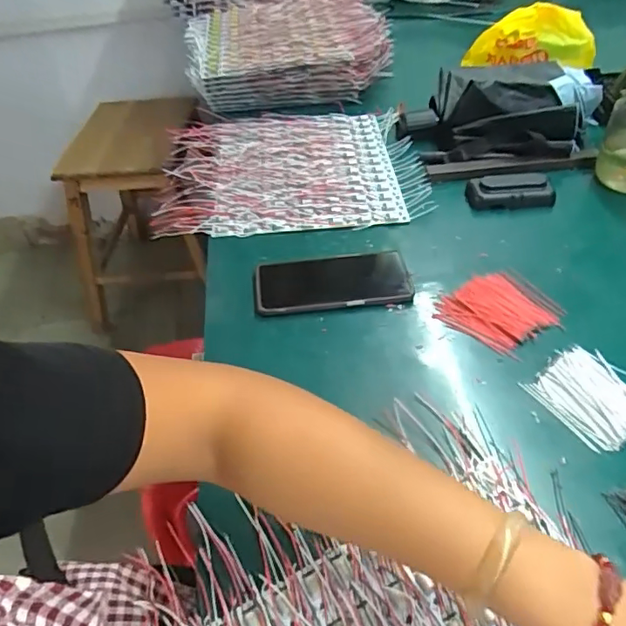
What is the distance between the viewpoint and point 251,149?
0.79 metres

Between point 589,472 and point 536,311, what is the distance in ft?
0.55

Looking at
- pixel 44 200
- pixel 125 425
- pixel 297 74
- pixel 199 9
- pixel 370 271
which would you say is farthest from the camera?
pixel 44 200

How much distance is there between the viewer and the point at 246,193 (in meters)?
0.70

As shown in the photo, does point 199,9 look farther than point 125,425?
Yes

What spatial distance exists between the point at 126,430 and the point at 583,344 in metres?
0.42

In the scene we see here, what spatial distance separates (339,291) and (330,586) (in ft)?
0.94

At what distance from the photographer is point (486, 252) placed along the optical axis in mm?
611

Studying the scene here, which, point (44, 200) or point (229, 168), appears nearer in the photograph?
point (229, 168)

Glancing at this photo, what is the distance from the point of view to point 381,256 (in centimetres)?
61.0

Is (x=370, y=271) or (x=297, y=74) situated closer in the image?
(x=370, y=271)

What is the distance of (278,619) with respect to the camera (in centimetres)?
37.1

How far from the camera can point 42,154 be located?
62.36 inches

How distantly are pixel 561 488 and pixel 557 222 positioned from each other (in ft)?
1.12

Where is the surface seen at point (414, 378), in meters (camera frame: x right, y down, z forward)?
(0.094, 0.060, 0.501)

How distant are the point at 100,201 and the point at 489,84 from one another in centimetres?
131.6

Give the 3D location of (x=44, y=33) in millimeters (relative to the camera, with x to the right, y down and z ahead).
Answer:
(-656, -687, 1321)

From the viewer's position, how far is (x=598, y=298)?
553 mm

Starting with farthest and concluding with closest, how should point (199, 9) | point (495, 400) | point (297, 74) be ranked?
point (199, 9) > point (297, 74) > point (495, 400)

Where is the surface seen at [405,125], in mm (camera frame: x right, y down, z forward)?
(137, -278, 782)

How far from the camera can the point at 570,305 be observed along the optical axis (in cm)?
55.0

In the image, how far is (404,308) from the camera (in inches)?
22.26

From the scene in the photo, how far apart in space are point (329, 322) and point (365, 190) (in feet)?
0.75
